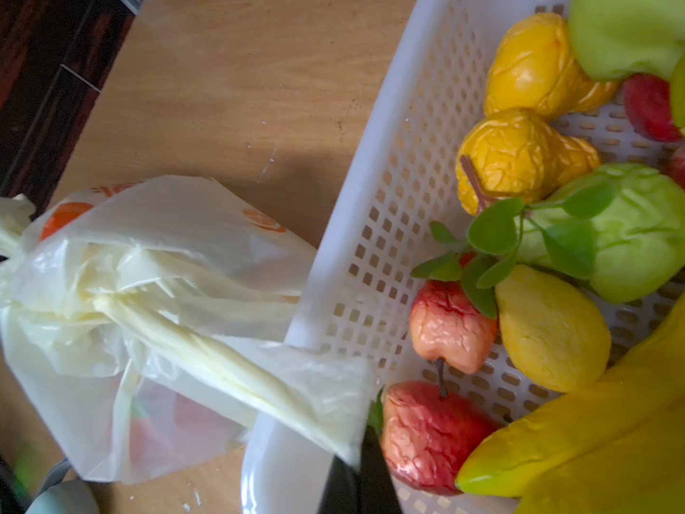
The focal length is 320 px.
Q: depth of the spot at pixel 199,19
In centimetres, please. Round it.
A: The picture puts the spot at pixel 199,19 at a depth of 51 centimetres.
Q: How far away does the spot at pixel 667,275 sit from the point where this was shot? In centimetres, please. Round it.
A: Relative to the camera, the spot at pixel 667,275 sits at a depth of 14 centimetres.
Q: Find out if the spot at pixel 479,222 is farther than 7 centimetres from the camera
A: Yes.
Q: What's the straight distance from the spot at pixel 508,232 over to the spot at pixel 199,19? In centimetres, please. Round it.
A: The 3D distance between the spot at pixel 508,232 and the spot at pixel 199,19 comes to 58 centimetres.
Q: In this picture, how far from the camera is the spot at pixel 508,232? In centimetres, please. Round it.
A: The spot at pixel 508,232 has a depth from the camera of 14 centimetres.
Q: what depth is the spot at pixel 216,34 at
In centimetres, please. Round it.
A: The spot at pixel 216,34 has a depth from the camera of 48 centimetres.
